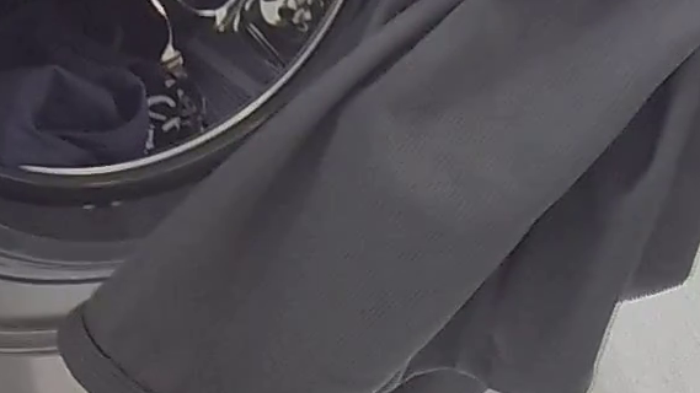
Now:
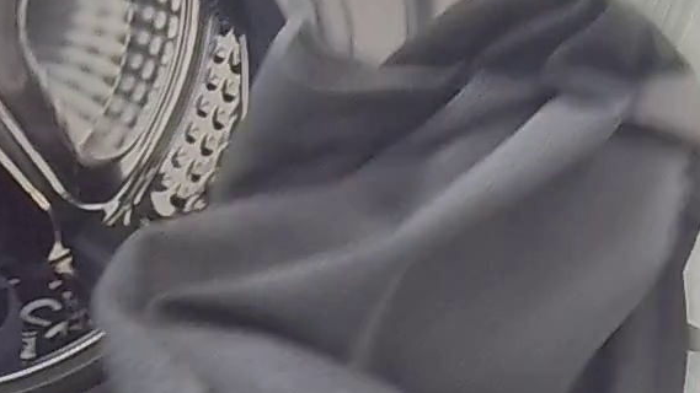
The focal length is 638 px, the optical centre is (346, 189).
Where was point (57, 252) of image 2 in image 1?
[169, 54]
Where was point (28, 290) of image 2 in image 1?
[150, 87]
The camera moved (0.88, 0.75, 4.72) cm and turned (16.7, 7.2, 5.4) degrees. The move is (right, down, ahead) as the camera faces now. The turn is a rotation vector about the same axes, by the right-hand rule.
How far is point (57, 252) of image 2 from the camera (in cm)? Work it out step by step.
In image 1: (169, 54)
Lens distortion: too large to triangulate
Depth by eye ≈ 56.3 cm
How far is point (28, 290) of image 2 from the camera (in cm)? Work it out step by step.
In image 1: (150, 87)
Lens distortion: too large to triangulate
Depth by eye ≈ 50.6 cm
